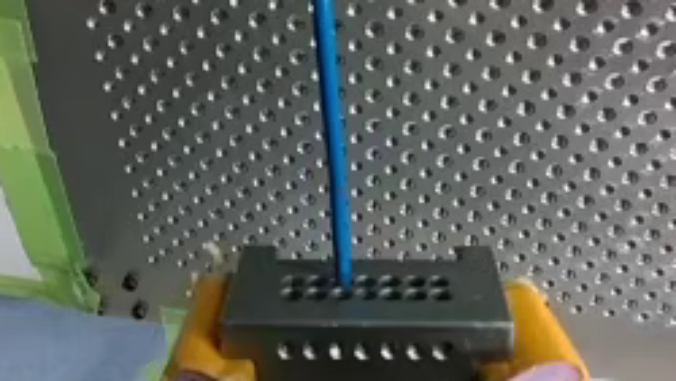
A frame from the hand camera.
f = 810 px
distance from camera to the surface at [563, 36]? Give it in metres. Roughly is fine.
0.39 metres
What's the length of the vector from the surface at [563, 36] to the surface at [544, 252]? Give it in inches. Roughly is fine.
6 inches
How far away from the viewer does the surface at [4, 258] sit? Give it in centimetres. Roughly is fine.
59 centimetres
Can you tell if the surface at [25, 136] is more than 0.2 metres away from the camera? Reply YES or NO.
YES
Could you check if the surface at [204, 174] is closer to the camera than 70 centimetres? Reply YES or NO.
YES
